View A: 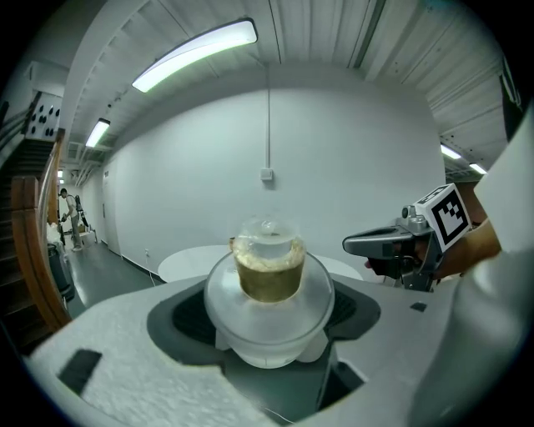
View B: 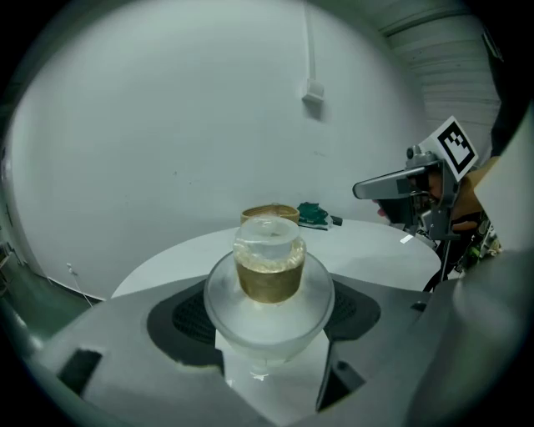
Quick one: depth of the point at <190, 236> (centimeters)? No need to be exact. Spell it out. Forty-eight centimetres.
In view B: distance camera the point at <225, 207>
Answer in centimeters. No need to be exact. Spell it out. Forty-eight centimetres.
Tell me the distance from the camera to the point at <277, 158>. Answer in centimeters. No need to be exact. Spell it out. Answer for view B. Forty-eight centimetres.
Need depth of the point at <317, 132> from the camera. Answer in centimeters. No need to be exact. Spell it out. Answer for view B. Forty-eight centimetres.
